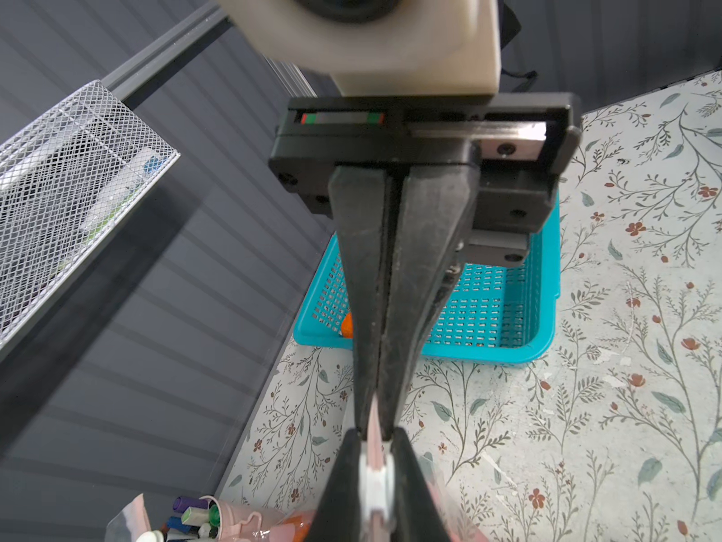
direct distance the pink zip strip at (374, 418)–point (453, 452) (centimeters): 31.2
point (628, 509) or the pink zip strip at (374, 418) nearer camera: pink zip strip at (374, 418)
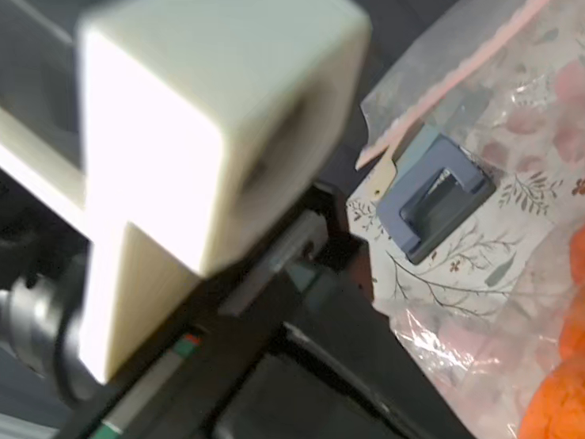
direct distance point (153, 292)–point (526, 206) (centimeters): 40.6
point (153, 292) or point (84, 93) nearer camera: point (84, 93)
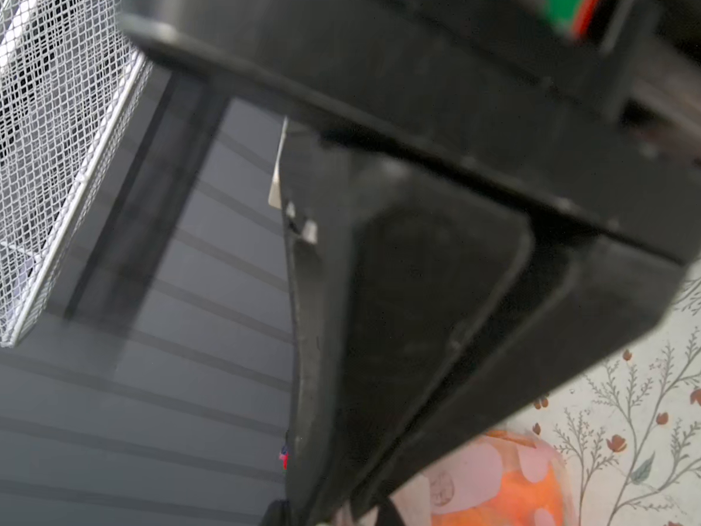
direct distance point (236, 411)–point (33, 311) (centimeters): 25.6
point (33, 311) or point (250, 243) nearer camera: point (33, 311)
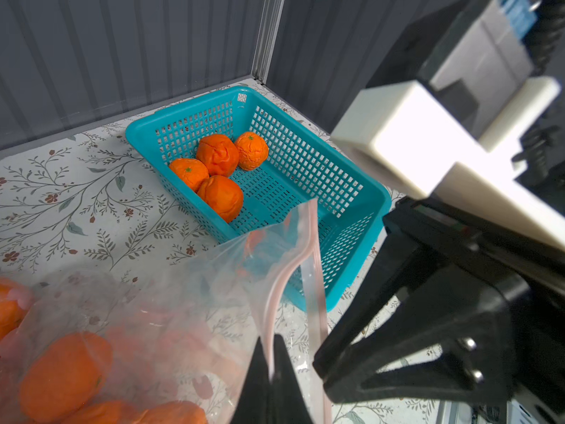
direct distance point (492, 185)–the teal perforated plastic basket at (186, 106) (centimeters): 40.8
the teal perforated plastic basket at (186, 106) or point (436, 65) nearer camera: point (436, 65)
